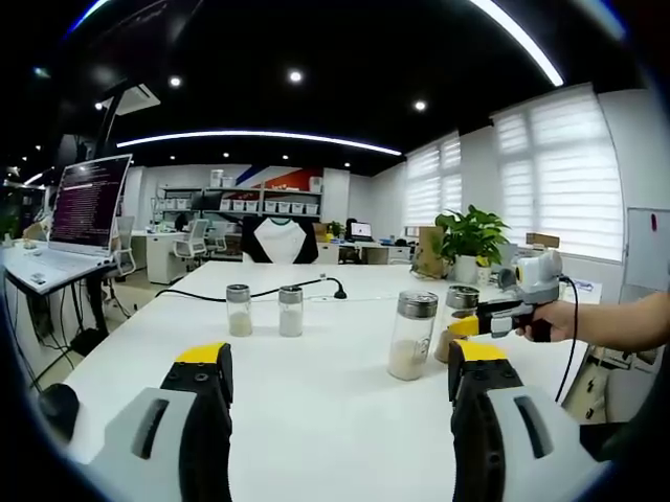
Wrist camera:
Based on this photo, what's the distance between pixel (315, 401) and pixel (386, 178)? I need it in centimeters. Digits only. 532.3
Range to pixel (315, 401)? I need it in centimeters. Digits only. 21.3
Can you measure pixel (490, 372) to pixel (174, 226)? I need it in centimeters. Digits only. 611.7
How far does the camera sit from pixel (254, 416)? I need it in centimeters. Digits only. 16.9
